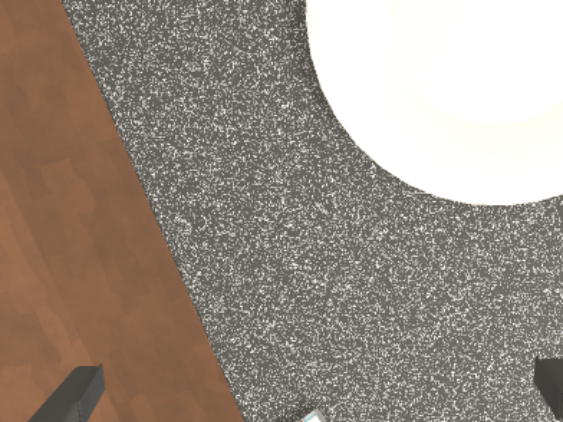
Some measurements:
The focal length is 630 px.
- range to the plate near (507, 13): 39.9 centimeters
- depth of the spot at pixel (104, 317): 120.4 centimeters
- dist the spot at pixel (104, 317) to the plate near (507, 13): 99.4 centimeters
- real distance the spot at pixel (157, 353) to the spot at pixel (430, 101): 93.5 centimeters
- 3D distance between the spot at pixel (237, 306) and the spot at pixel (407, 379): 13.6 centimeters
- the spot at pixel (157, 353) camera distance: 121.5 centimeters
- distance between the spot at pixel (490, 131) and the spot at pixel (200, 73): 19.9 centimeters
